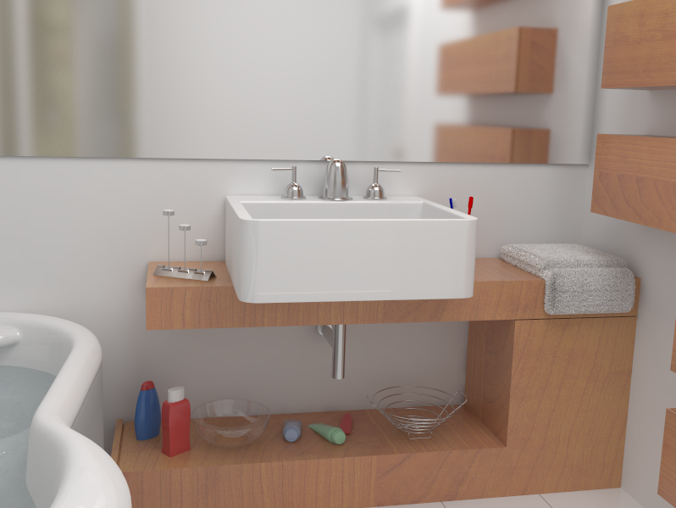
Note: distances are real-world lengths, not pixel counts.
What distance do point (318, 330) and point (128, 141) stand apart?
88 cm

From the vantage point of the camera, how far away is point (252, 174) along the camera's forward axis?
7.98 ft

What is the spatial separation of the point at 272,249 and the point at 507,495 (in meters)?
1.18

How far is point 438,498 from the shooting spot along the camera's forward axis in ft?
7.85

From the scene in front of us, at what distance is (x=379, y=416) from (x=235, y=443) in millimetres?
564

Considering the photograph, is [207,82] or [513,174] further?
[513,174]

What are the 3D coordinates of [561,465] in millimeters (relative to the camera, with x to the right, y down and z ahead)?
(720, 680, 2471)

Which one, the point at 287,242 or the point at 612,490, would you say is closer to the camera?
the point at 287,242

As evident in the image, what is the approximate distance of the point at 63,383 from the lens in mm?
1729

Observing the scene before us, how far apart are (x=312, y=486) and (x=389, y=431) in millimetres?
342

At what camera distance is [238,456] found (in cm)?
228

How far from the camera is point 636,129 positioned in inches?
94.8

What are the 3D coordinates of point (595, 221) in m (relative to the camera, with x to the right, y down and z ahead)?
(0.90, -0.11, 2.65)

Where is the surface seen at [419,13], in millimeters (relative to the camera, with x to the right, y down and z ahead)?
(267, -784, 2441)

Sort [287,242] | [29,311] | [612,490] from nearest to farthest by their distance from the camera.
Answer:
[287,242]
[29,311]
[612,490]

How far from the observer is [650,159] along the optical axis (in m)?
2.09

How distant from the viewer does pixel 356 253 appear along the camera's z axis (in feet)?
6.51

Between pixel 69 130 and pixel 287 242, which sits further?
pixel 69 130

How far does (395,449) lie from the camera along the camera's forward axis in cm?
236

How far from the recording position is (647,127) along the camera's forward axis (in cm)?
235

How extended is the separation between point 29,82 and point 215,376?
3.62 feet

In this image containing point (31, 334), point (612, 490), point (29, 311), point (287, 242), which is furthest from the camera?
point (612, 490)

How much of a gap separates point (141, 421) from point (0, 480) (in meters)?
0.80
